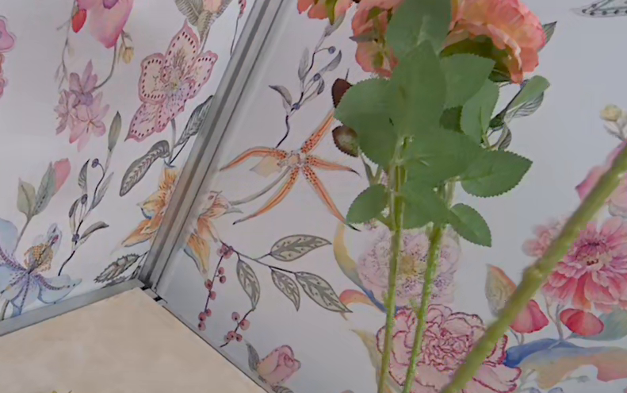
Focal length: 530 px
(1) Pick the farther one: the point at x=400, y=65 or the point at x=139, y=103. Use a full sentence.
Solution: Between the point at x=400, y=65 and the point at x=139, y=103, the more distant from the lens is the point at x=139, y=103.
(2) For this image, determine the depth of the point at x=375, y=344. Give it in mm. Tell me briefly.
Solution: The depth at the point at x=375, y=344 is 791 millimeters.
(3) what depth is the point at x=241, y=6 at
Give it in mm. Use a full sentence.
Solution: Seen from the camera, the point at x=241, y=6 lies at a depth of 759 millimeters.
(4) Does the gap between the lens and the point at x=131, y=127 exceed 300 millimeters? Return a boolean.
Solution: True
